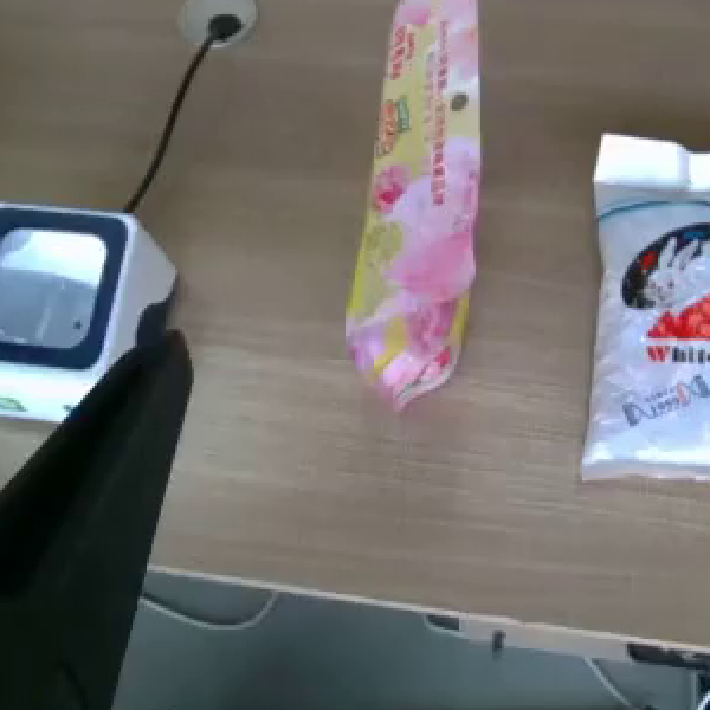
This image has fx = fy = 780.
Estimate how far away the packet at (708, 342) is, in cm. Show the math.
True size ≈ 19.5 cm
Endpoints: (708, 155), (708, 479)
Size in pixels = 479 − 155 = 324 px
Depth = focal length × true size / size in pixels = 780 × 19.5 / 324 = 46.9 cm
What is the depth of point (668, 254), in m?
0.45
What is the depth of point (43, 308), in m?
0.42
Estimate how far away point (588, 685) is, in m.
1.06
